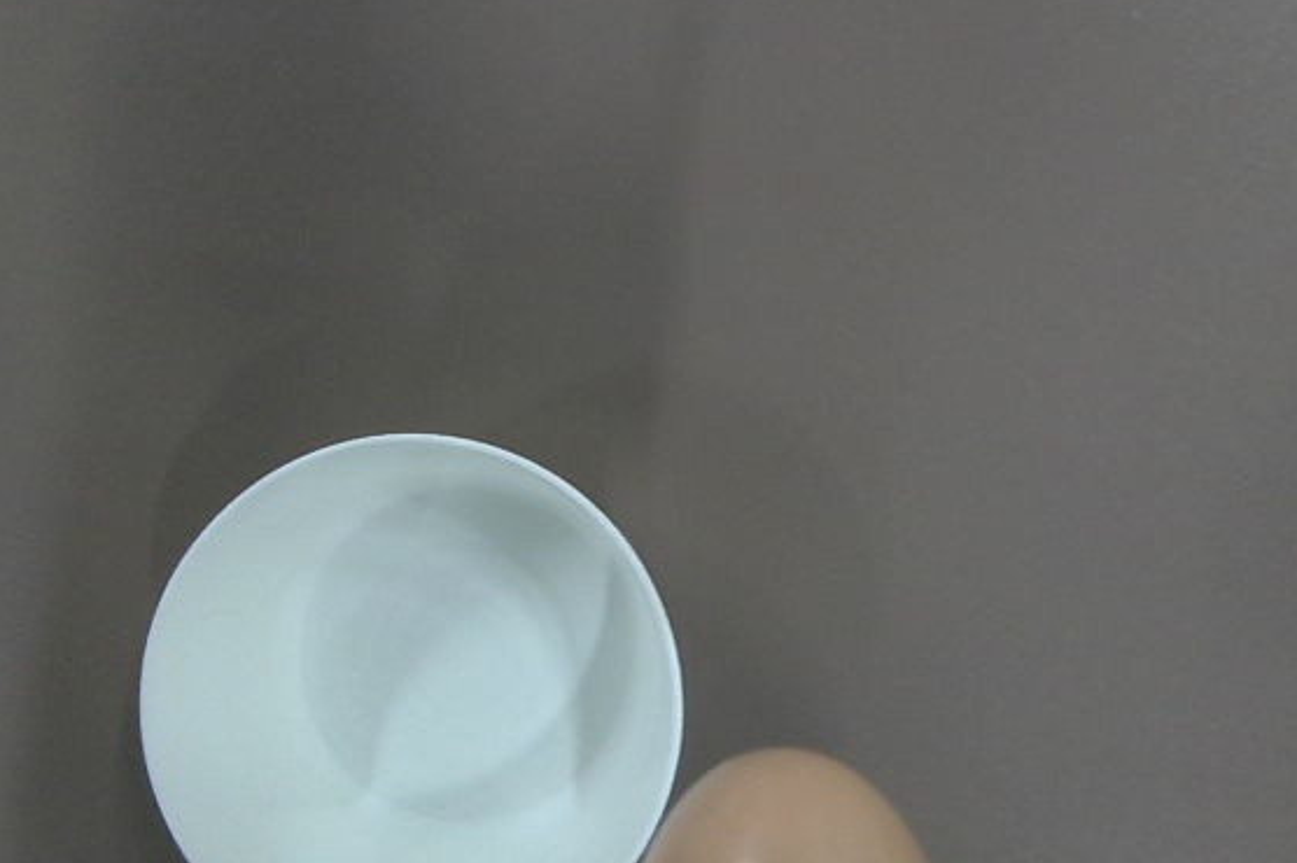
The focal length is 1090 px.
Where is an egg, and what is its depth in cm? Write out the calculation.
Position in the image: (782, 836)
Opposite edges: (658, 833), (910, 833)
Apparent span = 910 - 658 = 252 px
Real span ≈ 3.5 cm
Depth = focal length · real span / apparent span = 1090 · 3.5 / 252 = 15.1 cm
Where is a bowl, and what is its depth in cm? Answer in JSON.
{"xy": [414, 672], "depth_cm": 28.3}
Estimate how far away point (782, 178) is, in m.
0.281
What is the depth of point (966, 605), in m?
0.278
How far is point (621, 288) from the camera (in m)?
0.283
